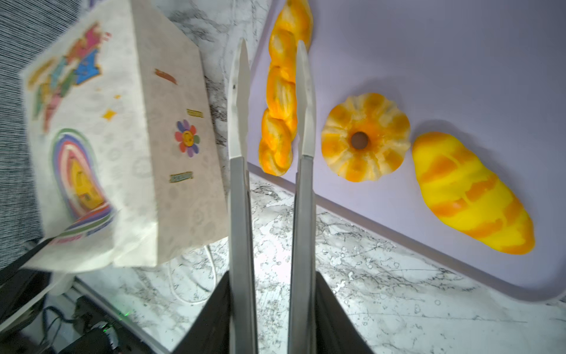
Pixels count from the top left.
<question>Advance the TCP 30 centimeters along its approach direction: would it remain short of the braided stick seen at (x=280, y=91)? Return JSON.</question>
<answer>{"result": false}</answer>
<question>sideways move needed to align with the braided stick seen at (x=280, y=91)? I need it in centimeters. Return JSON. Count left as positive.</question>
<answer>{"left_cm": -1.0}</answer>
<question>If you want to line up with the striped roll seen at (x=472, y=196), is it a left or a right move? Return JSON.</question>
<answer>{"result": "right"}</answer>
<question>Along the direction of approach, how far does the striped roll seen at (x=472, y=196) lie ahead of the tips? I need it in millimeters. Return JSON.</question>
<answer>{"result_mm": 87}</answer>
